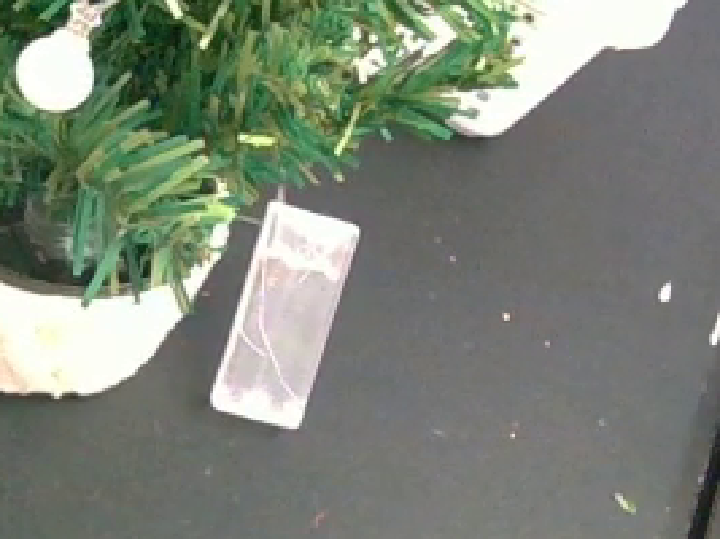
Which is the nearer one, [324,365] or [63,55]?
[63,55]

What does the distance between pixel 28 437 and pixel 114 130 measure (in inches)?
6.24

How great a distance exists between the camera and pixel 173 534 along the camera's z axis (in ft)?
1.132

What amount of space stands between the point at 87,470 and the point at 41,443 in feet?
0.059

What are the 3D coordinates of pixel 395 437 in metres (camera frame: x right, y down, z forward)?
(0.013, 0.064, 0.403)

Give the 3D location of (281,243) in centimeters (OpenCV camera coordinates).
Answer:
(-2.8, -0.9, 37.0)

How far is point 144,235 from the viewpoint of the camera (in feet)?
0.754

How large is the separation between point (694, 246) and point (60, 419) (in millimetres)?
337

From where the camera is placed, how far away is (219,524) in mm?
354

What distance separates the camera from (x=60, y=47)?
0.208 meters

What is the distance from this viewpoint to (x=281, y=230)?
0.370 m

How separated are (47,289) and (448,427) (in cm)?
17.7

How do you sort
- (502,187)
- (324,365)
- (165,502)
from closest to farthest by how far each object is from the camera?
(165,502)
(324,365)
(502,187)

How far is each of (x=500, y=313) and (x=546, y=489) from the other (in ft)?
0.278

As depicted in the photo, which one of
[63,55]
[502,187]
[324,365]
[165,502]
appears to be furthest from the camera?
[502,187]

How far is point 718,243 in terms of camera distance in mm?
557

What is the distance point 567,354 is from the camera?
1.527 ft

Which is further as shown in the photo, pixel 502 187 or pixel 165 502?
pixel 502 187

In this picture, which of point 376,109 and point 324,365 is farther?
point 324,365

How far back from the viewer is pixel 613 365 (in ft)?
1.546

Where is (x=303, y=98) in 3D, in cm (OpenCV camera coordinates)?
(-1.3, -3.7, 23.2)

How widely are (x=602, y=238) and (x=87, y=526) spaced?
29.6 centimetres

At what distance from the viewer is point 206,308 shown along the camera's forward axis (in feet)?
1.342
